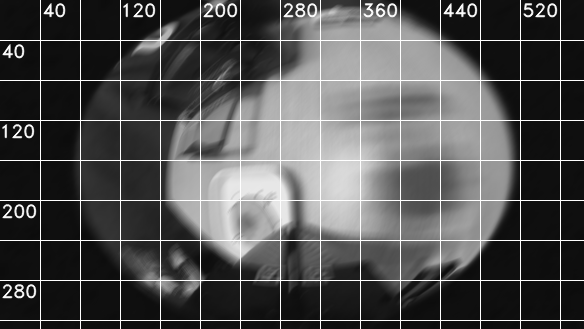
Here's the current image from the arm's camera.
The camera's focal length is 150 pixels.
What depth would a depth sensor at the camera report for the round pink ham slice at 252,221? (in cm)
16.3 centimetres
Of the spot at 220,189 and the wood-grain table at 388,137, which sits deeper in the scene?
the spot at 220,189
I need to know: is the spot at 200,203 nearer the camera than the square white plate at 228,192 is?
no
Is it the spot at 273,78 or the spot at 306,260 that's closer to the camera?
the spot at 306,260
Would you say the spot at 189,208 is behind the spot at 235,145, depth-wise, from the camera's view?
yes
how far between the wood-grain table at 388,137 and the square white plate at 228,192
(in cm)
21.3 centimetres
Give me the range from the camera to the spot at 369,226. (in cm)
11.0 centimetres
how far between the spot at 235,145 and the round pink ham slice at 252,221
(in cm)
12.9 centimetres
